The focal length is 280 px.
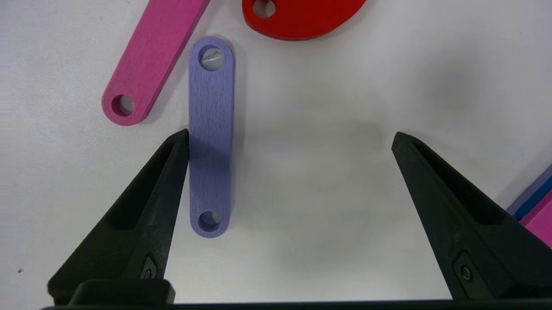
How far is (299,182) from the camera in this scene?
5.00 inches

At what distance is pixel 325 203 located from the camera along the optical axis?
0.130 metres

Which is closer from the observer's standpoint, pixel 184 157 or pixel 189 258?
pixel 184 157

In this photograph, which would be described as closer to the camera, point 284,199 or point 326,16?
point 326,16

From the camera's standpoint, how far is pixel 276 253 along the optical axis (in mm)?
135

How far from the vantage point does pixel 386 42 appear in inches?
4.55

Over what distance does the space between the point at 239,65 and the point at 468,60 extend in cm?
9.8

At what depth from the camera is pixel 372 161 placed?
0.126 meters

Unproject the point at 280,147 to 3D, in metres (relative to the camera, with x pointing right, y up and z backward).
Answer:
(0.003, 0.002, -0.123)

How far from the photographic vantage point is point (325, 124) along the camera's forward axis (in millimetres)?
122

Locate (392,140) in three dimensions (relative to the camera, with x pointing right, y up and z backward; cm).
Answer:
(5.4, 0.6, -12.5)

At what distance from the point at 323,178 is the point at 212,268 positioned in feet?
0.228

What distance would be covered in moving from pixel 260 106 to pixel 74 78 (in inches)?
3.02

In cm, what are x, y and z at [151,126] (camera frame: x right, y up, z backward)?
(-5.2, 1.1, -11.8)

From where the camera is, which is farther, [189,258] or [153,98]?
[189,258]

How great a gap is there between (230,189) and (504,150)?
128 mm

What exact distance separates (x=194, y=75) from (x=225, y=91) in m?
0.014

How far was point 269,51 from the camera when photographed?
11.4 cm

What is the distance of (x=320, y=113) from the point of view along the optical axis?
121mm

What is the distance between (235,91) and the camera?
4.59 inches

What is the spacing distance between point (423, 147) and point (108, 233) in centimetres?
10.7
